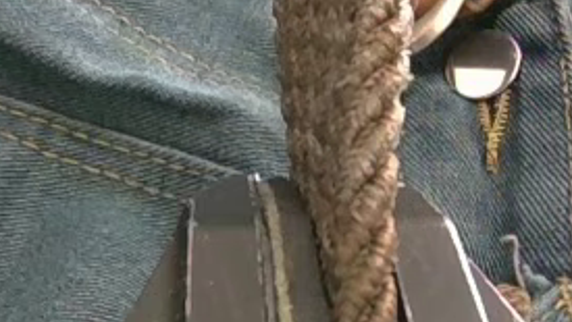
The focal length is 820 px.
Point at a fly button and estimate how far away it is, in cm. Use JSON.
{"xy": [483, 67], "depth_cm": 20.2}
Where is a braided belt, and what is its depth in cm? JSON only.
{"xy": [346, 96], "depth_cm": 7.1}
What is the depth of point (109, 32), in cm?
19.0
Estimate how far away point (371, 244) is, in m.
0.066
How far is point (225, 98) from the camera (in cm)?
18.7
